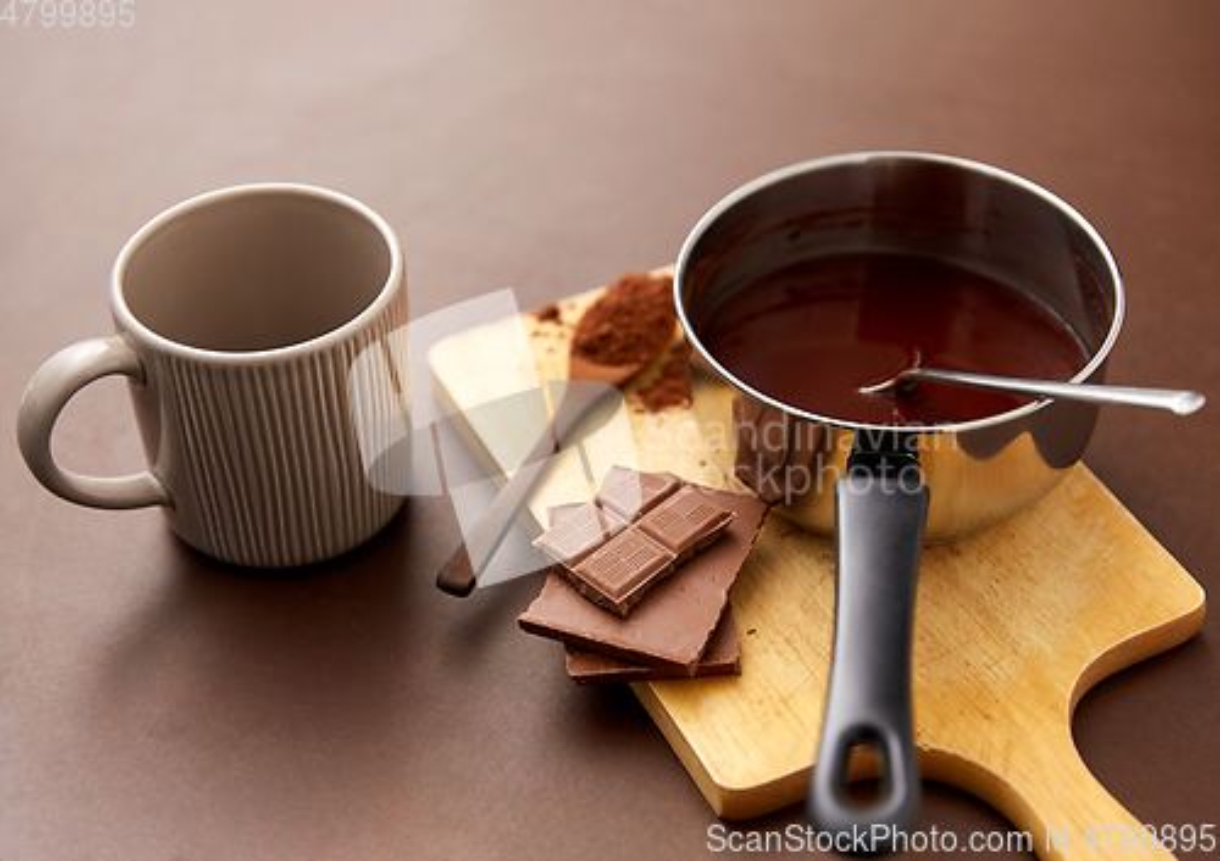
Operator: Let me know the depth of the pile of cocoa powder at (635, 335).
(A) 1464 millimetres (B) 706 millimetres
Robot: B
Operator: When you look at this photo, can you tell me which of the two, the melted chocolate or the beige ceramic mug, is positioned farther away from the camera that took it?
(A) the melted chocolate (B) the beige ceramic mug
Robot: A
Operator: camera to the saucepan at (894, 459) distance pls
(A) 575 millimetres (B) 1124 millimetres
Robot: A
Operator: Which one is less deep in the scene, the surface at (218, 147) or the milk chocolate piece at (664, 603)?
(A) the surface at (218, 147) (B) the milk chocolate piece at (664, 603)
Robot: B
Operator: Checking: how far is the melted chocolate at (882, 337) from the beige ceramic mug at (242, 371)?
(A) 329 millimetres (B) 120 millimetres (C) 235 millimetres (D) 168 millimetres
Robot: C
